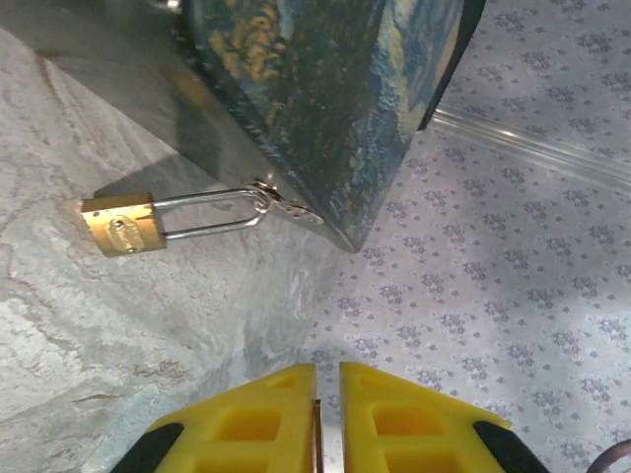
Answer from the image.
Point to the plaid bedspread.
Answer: This photo doesn't show any plaid bedspread.
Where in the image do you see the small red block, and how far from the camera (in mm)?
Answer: I can't spot any small red block.
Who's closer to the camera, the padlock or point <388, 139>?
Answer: The padlock, it seems.
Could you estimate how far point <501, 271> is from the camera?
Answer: Depth: 764 mm.
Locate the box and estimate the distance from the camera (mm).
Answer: <325, 99>, 115 mm
